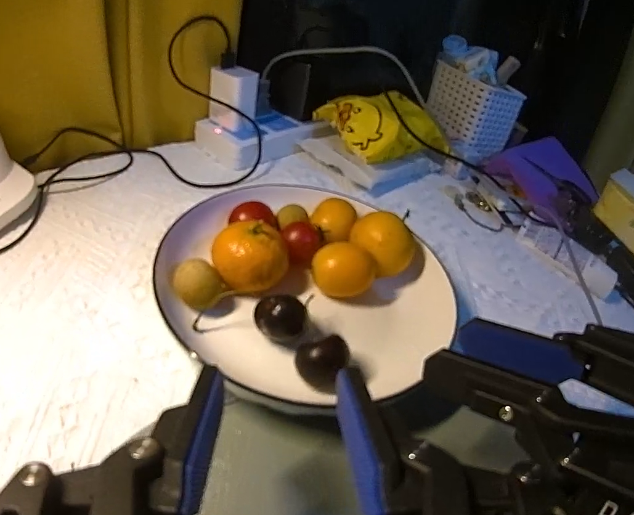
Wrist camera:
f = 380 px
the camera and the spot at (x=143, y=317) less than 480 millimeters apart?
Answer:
Yes.
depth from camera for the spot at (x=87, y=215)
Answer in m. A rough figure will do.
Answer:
0.25 meters.
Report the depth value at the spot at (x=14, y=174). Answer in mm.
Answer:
236 millimeters.
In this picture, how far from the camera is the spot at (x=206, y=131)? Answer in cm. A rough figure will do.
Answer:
34 centimeters.
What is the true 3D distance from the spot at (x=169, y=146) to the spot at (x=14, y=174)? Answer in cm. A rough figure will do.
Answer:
16 centimeters.
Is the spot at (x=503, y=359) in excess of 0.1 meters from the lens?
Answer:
Yes.
